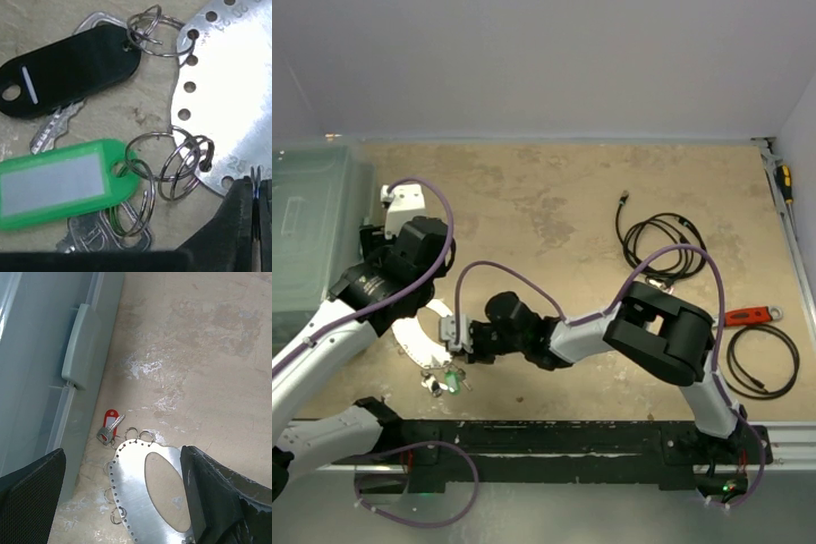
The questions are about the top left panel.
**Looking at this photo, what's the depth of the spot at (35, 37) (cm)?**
17.5 centimetres

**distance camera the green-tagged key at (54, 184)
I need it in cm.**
15.7 centimetres

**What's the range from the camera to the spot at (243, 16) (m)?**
0.171 metres

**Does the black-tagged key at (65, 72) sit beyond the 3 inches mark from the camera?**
yes

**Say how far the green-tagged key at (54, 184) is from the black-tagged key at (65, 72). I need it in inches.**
1.4 inches

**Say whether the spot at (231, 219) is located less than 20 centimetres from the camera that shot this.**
yes

